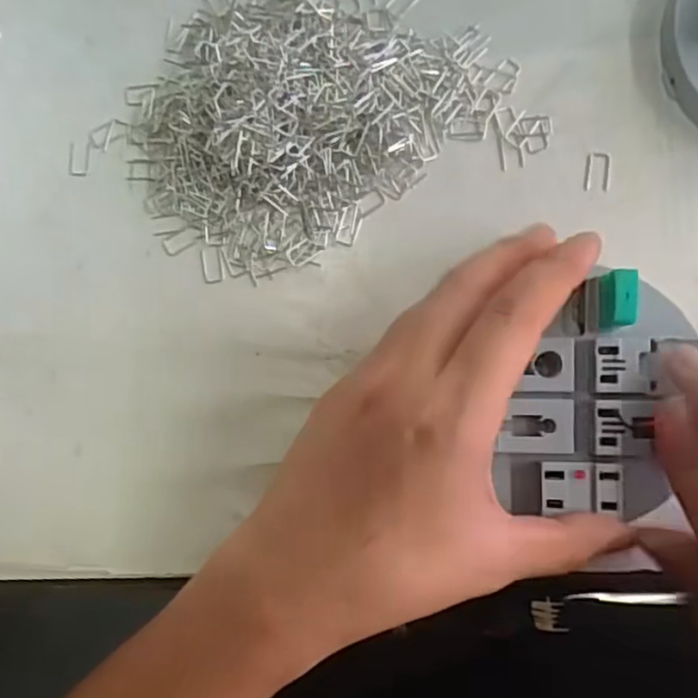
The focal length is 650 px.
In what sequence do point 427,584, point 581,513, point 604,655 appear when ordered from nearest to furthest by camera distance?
point 427,584, point 581,513, point 604,655

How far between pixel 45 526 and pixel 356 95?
22.7 cm

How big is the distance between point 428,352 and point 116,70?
0.650ft

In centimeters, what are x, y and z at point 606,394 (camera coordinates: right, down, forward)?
(9.8, 1.8, 25.5)

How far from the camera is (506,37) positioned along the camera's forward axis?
0.290m

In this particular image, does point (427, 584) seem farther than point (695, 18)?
No

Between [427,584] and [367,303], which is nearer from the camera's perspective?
[427,584]

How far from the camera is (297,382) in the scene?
0.282m

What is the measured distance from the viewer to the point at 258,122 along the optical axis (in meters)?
0.266

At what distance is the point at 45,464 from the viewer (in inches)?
10.89

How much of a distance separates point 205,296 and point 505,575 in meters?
0.166

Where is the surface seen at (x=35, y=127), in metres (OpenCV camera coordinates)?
(-0.143, -0.101, 0.294)

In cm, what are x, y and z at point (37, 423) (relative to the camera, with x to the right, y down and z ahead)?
(-13.8, 3.3, 28.0)

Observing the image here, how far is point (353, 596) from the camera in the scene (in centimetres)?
20.6

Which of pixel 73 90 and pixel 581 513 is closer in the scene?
pixel 581 513

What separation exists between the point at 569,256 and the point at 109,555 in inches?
8.59

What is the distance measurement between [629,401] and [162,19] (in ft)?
0.846

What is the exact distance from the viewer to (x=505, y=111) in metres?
0.287

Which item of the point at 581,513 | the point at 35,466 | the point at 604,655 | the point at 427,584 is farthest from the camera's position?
the point at 604,655

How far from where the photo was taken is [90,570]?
0.268m

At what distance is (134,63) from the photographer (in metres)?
0.296

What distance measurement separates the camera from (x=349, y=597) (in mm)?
206
